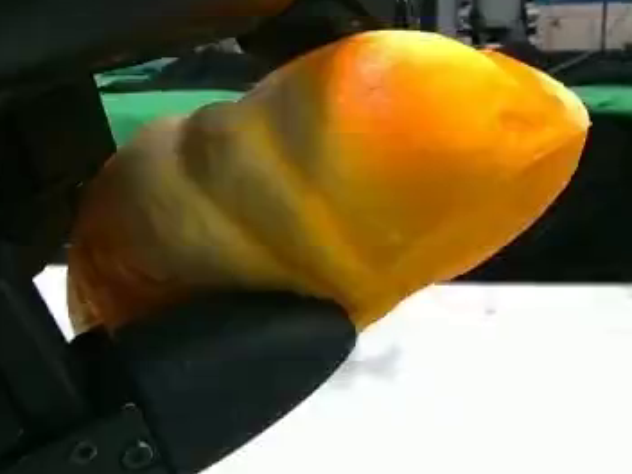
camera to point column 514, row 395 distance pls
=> 32.6 cm
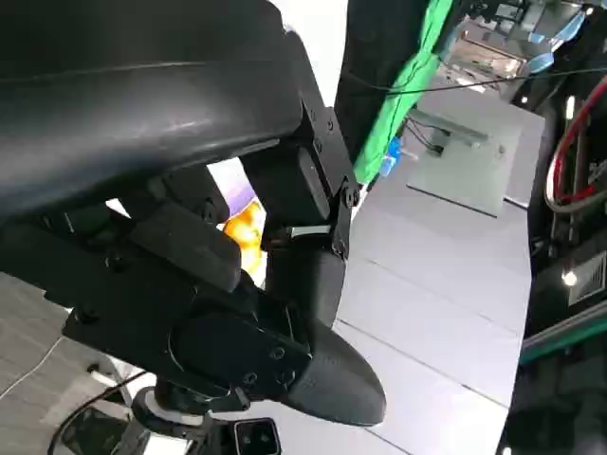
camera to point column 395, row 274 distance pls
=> 177.3 cm
